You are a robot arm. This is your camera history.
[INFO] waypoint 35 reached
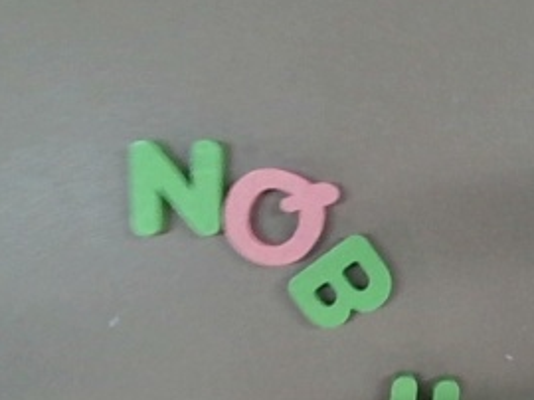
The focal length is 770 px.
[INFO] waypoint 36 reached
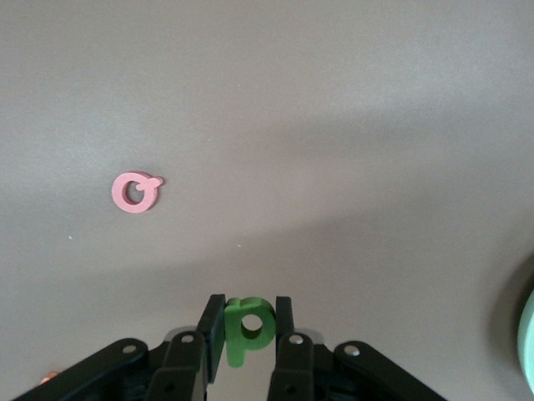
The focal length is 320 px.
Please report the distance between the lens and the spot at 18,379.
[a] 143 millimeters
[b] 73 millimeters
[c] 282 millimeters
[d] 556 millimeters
c
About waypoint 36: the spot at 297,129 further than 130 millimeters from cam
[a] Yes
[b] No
a
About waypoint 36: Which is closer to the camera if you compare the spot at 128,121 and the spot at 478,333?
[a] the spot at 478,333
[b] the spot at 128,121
b
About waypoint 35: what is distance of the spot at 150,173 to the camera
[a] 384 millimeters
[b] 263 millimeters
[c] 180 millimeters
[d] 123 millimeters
b
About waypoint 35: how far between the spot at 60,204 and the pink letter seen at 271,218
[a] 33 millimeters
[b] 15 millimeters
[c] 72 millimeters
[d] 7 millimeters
c
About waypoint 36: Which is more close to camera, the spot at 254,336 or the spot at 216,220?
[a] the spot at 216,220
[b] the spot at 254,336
b
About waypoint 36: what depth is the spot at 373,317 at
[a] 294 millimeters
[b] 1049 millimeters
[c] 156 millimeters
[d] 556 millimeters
a
